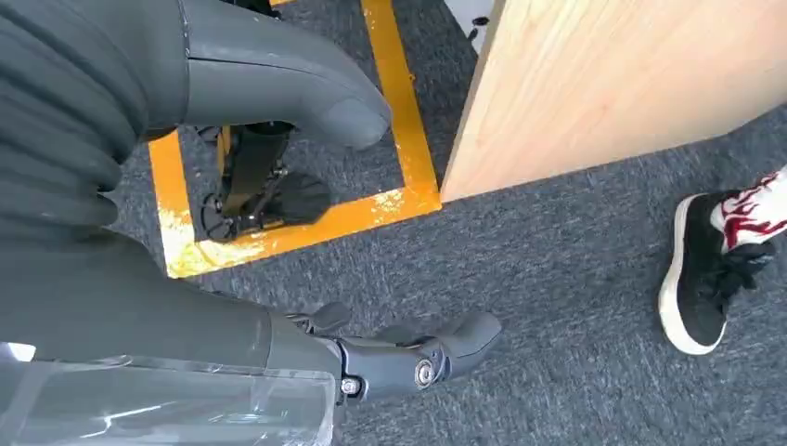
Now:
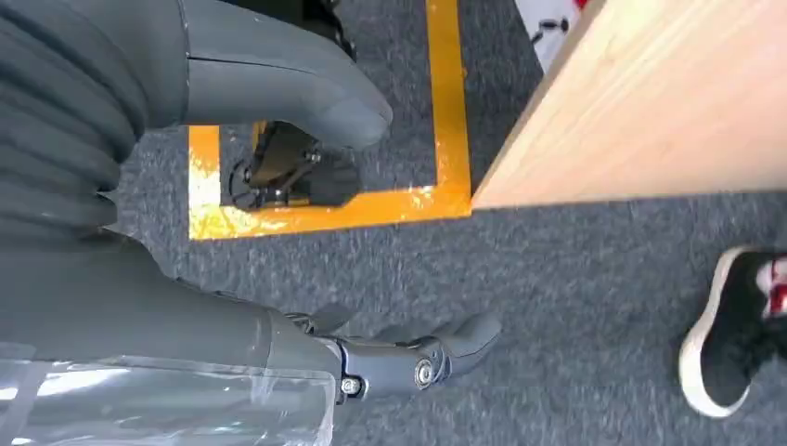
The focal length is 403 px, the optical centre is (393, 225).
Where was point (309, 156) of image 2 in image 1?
[277, 172]
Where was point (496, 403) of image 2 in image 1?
[498, 385]
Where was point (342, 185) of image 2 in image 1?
[314, 200]
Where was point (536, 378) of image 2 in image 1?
[532, 353]
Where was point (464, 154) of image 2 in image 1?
[425, 153]
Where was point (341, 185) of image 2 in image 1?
[313, 200]
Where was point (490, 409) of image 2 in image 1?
[494, 392]
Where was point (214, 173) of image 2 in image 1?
[184, 212]
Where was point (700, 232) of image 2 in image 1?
[654, 188]
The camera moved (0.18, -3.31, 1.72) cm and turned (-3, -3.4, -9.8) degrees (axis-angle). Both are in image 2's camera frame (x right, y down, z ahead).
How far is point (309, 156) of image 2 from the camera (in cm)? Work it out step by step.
Match in image 1: (277, 172)
Lens distortion: small
With the camera's turn undone = (277, 172) rotated by (3, 3.4, 9.8) degrees = (314, 134)
Disparity in y = 134 - 156 = -22 px
Pixels from centre = 134 - 225 = -91 px
Depth = (focal length * move down - pixels from centre * move ahead) / disparity = (403 * (-3.31) - (-91) * 1.72) / (-22) = (-1333.93 - (-156.52)) / (-22) = -1177.41 / (-22) = 53.5 cm
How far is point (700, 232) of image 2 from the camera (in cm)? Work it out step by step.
Match in image 1: (654, 188)
Lens distortion: small
With the camera's turn undone = (654, 188) rotated by (3, 3.4, 9.8) degrees = (695, 214)
Disparity in y = 214 - 232 = -18 px
Pixels from centre = 214 - 225 = -11 px
Depth = (focal length * move down - pixels from centre * move ahead) / disparity = (403 * (-3.31) - (-11) * 1.72) / (-18) = (-1333.93 - (-18.92)) / (-18) = -1315.01 / (-18) = 73.1 cm
